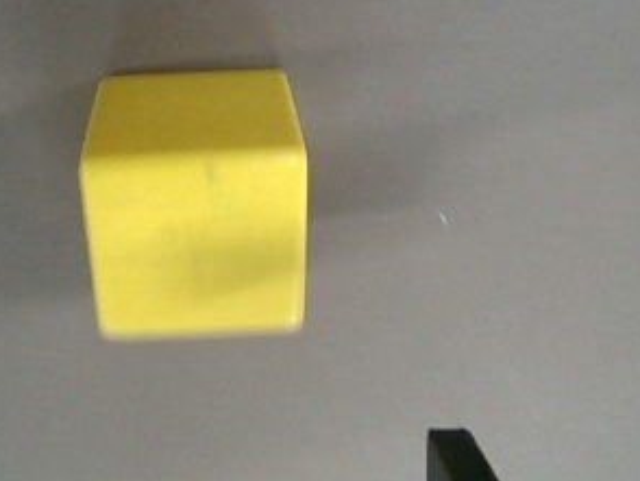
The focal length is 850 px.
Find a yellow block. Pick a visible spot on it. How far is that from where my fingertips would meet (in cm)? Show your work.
Where the fingertips would meet: pixel (180, 447), depth ≈ 16.4 cm
Yellow block: pixel (194, 157), depth ≈ 19.0 cm
Forward = object depth − fingertip depth = 19.0 − 16.4 = 2.6 cm
Right of the fingertips ≈ 0.2 cm
Down from the fingertips ≈ -5.6 cm
Distance = √(forward² + right² + down²) = √(2.6² + 0.2² + (-5.6)²) = 6.2 cm
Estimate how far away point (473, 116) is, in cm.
24.0
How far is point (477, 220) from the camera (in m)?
0.255
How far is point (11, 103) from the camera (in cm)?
23.1
